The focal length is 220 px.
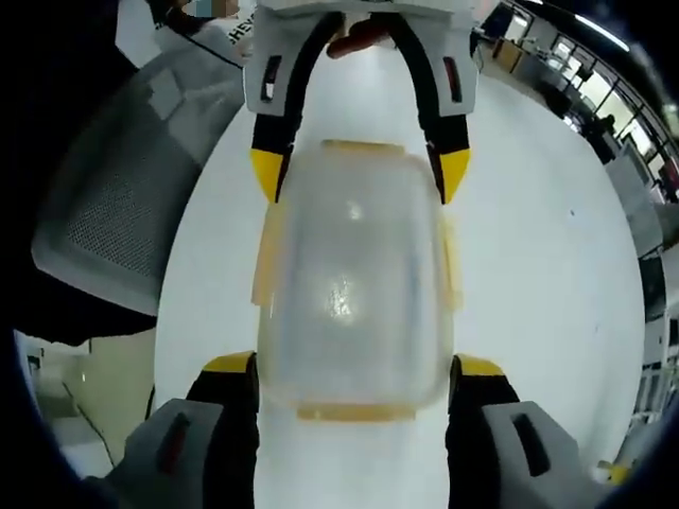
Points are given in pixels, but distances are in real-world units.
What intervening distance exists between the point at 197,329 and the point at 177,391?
7.7 centimetres

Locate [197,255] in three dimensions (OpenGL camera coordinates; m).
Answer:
(-0.154, 0.004, -0.195)

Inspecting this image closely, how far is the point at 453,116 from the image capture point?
0.091 meters

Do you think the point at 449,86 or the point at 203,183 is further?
the point at 203,183

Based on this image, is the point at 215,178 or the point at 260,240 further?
the point at 215,178

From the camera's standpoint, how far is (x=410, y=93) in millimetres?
302

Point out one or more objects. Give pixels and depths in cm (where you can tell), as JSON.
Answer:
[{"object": "container", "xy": [350, 286]}, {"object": "table", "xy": [530, 276], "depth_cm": 20.0}]

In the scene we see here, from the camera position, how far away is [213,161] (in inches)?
9.34

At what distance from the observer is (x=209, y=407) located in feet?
0.169

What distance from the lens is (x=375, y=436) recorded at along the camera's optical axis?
0.147m

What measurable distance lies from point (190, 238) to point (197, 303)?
0.245 feet

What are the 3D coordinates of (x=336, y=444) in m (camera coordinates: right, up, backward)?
(-0.009, -0.160, -0.143)

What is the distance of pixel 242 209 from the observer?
0.213 metres

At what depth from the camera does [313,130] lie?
25.4cm

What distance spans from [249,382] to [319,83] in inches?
16.72

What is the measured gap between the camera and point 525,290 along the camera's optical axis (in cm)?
19.4

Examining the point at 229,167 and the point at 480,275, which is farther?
the point at 229,167

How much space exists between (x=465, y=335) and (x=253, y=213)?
0.779ft
